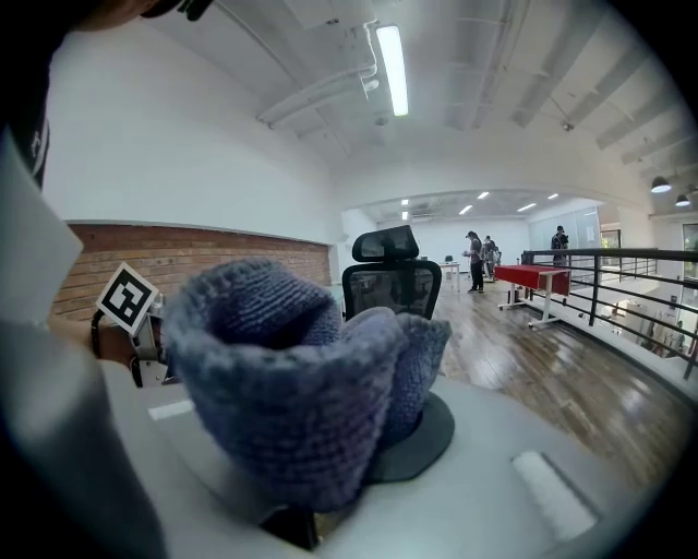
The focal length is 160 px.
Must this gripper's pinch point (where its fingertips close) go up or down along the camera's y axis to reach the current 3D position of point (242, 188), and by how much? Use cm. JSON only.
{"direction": "up", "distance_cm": 87.7}

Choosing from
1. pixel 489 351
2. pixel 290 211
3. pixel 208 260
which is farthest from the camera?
pixel 290 211

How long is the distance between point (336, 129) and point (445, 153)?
192.7 cm

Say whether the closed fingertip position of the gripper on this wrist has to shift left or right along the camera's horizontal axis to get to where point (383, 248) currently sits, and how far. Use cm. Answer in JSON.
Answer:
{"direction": "right", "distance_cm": 17.2}

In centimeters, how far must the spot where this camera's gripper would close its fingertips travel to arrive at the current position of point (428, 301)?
67.5

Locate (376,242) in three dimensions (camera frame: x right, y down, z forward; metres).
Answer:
(0.134, -0.185, 0.851)

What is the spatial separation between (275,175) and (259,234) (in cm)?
77.8

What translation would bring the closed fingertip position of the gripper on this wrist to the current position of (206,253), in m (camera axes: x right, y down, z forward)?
(-1.132, -0.244, 0.942)

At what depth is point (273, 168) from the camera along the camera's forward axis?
1598 millimetres

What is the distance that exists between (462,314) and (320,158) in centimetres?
377.6

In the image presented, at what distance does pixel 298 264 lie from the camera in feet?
7.353

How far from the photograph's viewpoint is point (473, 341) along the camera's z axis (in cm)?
165.4

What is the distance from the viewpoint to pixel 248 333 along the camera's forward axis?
7.0cm

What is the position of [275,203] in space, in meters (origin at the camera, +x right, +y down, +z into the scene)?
(-0.849, -0.833, 1.661)

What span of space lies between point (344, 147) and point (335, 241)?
69.76 inches

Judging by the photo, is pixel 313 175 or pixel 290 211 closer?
pixel 290 211

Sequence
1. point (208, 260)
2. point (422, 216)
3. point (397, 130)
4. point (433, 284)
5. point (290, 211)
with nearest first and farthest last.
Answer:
point (433, 284)
point (208, 260)
point (290, 211)
point (397, 130)
point (422, 216)

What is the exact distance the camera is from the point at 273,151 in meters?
1.570

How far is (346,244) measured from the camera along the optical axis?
3.601 metres

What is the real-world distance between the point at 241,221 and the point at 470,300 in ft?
13.387

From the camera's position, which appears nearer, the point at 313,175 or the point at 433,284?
the point at 433,284

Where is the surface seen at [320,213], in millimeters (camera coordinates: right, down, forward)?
(-520, -1078, 2622)

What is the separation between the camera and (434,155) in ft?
7.761

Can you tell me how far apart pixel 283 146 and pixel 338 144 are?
1176 mm

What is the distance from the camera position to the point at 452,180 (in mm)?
2343

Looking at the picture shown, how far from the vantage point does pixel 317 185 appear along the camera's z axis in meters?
2.556

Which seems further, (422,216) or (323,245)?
(422,216)
